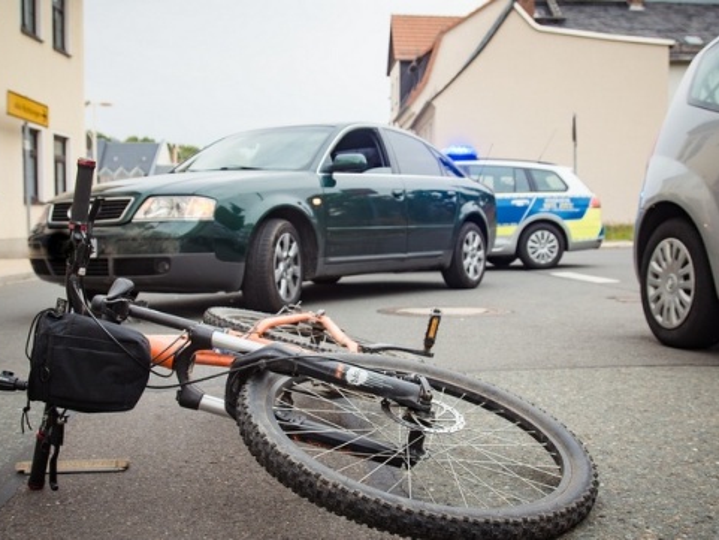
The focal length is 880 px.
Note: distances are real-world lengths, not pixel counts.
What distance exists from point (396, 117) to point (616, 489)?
45.7 meters

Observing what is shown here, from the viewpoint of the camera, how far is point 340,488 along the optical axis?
6.61 ft

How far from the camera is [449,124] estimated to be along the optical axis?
33.6m

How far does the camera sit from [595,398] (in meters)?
3.99

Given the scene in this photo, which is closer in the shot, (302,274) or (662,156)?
(662,156)

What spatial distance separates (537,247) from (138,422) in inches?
431

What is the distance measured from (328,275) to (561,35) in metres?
27.0

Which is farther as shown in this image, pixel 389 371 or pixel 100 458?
pixel 100 458

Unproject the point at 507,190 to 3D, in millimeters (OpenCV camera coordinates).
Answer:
(2341, -1253, 13943)

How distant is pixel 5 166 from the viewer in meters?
19.3

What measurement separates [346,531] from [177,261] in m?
4.35

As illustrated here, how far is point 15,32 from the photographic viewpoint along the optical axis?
19.7 metres

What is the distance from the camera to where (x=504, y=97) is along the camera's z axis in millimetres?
32977

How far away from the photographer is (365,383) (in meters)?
2.34

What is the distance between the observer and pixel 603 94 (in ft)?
105

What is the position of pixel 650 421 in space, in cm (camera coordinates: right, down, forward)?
(119, 62, 359)

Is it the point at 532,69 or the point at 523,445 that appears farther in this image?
the point at 532,69

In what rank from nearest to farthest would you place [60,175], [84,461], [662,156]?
[84,461]
[662,156]
[60,175]

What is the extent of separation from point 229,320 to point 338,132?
5.00 m

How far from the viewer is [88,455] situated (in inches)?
124

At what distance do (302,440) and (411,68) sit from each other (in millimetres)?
44131

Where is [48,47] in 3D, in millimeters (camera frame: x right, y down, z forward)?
(-7672, -5496, 21798)

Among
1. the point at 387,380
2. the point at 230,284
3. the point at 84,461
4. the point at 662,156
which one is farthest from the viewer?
the point at 230,284
